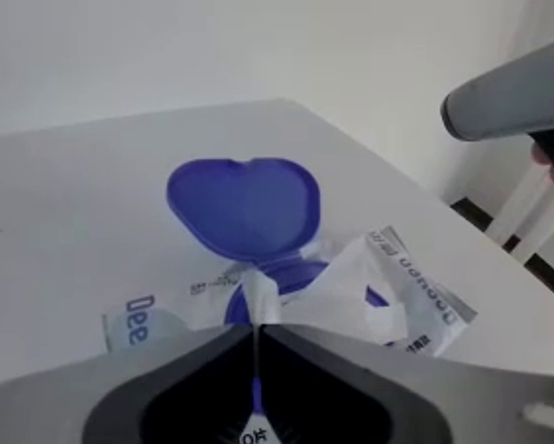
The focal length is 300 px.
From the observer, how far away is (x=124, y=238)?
8.34 inches

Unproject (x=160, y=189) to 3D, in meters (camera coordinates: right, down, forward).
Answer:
(-0.109, -0.029, 0.262)

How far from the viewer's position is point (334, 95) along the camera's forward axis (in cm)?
54.4

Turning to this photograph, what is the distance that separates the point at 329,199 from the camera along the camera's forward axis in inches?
11.58

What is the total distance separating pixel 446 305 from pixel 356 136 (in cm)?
55.4

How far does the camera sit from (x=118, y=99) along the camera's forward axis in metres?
0.331

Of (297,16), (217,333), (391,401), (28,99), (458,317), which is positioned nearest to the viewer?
(391,401)

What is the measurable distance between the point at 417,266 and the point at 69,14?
0.435 metres

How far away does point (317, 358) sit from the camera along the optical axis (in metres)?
0.085

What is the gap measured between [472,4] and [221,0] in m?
0.722

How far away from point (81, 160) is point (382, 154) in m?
0.731

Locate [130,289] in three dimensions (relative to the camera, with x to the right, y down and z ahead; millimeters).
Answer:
(-96, 47, 183)

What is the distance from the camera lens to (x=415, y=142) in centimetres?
85.9

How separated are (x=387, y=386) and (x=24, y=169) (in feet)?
1.127

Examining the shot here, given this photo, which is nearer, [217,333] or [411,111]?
[217,333]

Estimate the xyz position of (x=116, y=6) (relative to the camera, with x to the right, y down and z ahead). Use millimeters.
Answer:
(-180, -243, 254)

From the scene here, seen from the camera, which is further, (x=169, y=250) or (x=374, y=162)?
(x=374, y=162)

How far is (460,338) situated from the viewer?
0.196 m

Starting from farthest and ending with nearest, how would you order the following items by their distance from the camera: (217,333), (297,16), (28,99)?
1. (297,16)
2. (28,99)
3. (217,333)

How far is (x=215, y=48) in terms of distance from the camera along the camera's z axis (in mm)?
356

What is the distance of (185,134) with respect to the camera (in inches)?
13.43

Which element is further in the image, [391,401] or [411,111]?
[411,111]

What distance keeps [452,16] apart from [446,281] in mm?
718
